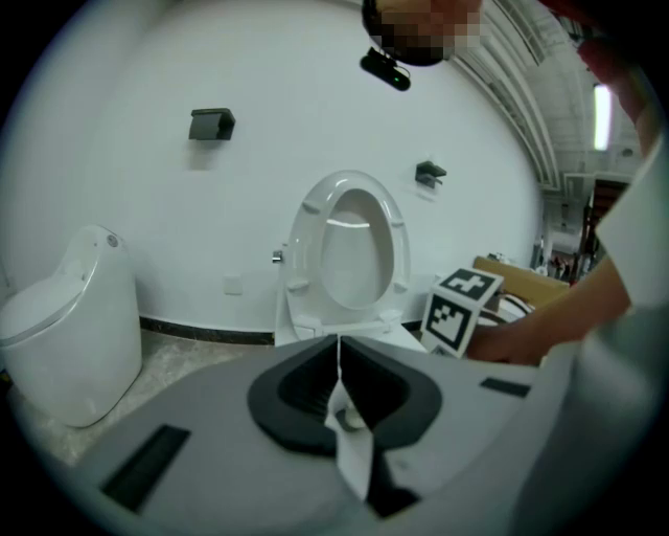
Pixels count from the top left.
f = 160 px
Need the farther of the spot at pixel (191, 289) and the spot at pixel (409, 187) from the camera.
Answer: spot at pixel (409, 187)
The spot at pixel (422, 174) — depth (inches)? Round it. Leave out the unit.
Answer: 30
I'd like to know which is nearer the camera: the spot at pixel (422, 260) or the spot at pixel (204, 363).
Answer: spot at pixel (204, 363)
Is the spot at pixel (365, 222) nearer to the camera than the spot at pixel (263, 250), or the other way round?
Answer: spot at pixel (365, 222)
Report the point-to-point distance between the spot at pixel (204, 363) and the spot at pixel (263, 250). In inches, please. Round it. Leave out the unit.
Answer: 24
